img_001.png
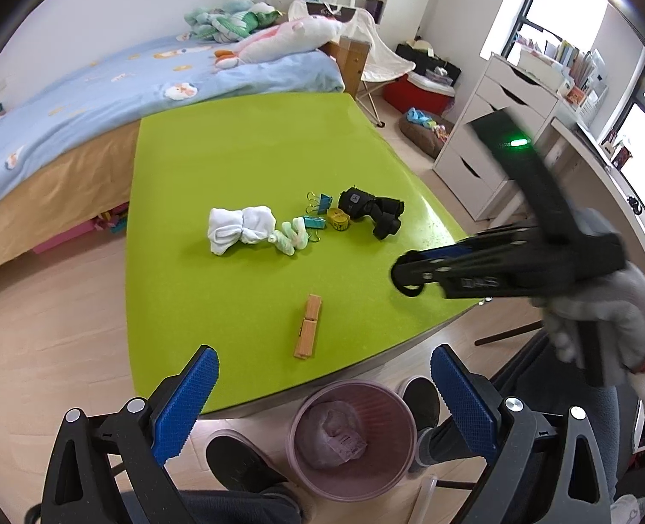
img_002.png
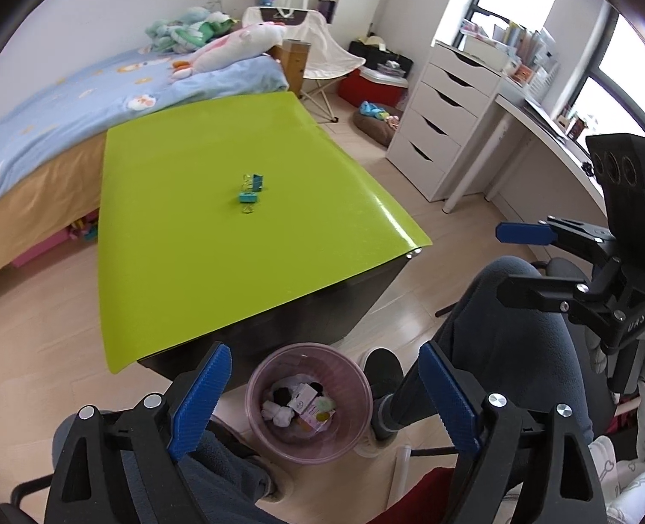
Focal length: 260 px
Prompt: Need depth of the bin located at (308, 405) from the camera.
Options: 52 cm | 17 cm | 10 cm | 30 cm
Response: 52 cm

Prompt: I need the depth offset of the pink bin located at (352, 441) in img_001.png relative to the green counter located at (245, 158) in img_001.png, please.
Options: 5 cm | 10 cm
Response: 10 cm

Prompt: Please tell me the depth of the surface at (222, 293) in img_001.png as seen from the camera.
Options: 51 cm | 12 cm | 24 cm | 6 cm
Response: 24 cm

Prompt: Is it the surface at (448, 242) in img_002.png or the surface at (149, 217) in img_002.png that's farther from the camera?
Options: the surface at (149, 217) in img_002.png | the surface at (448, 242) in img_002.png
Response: the surface at (448, 242) in img_002.png

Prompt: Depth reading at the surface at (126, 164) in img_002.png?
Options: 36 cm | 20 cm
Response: 36 cm

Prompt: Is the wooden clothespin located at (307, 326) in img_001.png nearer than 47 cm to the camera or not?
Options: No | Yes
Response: Yes

